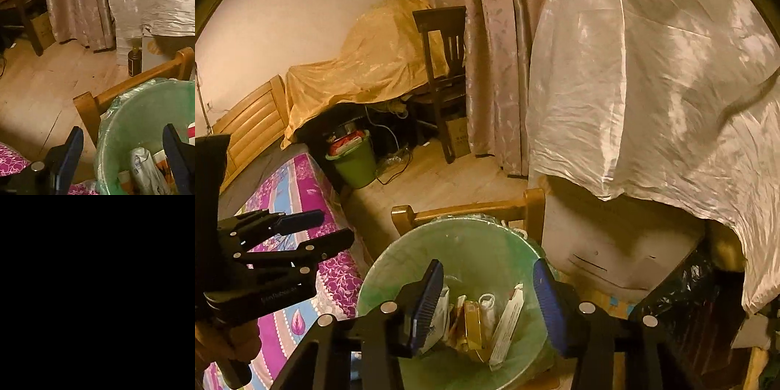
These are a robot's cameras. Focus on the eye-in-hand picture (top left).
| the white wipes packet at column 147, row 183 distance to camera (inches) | 10.7 |
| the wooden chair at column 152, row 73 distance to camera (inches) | 12.7 |
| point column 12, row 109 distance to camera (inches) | 40.8 |
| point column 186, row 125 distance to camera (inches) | 13.1 |
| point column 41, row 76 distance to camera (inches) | 45.6 |
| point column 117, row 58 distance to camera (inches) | 41.7 |
